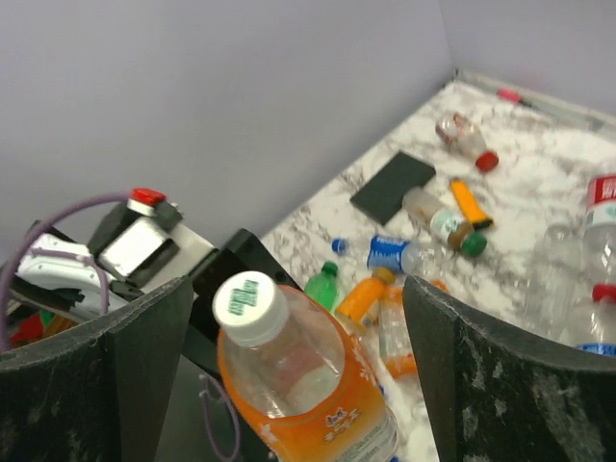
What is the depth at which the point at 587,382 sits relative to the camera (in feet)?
0.160

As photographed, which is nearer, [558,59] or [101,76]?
[101,76]

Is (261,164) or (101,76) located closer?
(101,76)

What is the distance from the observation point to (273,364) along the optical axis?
0.585 ft

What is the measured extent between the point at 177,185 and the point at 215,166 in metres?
0.087

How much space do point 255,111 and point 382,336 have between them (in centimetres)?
50.3

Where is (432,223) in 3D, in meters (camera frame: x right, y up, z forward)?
(0.214, 0.018, 0.664)

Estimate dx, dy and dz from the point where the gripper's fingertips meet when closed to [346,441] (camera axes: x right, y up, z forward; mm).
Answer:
(24, -86, 41)

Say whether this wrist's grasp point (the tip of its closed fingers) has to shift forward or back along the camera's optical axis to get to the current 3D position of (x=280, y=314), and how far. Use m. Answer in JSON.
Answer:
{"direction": "forward", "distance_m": 0.018}

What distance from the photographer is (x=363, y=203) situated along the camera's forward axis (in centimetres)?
79.1

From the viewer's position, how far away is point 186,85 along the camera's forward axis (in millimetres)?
682

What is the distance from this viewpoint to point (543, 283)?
22.36 inches

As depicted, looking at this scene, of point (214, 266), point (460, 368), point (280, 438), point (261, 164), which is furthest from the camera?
point (261, 164)

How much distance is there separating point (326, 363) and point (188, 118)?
0.652 m

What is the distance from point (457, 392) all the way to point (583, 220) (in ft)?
2.096

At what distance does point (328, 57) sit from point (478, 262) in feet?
1.655

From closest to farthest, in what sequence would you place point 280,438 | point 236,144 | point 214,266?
point 280,438 < point 214,266 < point 236,144

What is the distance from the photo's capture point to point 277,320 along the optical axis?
167 millimetres

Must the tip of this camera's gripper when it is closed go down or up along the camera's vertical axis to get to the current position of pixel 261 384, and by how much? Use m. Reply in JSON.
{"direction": "down", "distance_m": 0.054}

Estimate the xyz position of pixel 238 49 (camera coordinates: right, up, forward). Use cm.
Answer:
(-13.4, 33.9, 69.0)

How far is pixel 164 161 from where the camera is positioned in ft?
2.434

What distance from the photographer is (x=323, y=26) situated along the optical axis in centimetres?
74.0

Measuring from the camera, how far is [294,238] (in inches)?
34.13

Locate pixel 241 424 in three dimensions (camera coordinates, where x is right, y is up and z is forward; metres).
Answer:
(-0.124, -0.340, 0.666)

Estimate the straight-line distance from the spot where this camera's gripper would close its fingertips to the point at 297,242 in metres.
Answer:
0.704

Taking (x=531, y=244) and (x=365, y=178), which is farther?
(x=365, y=178)
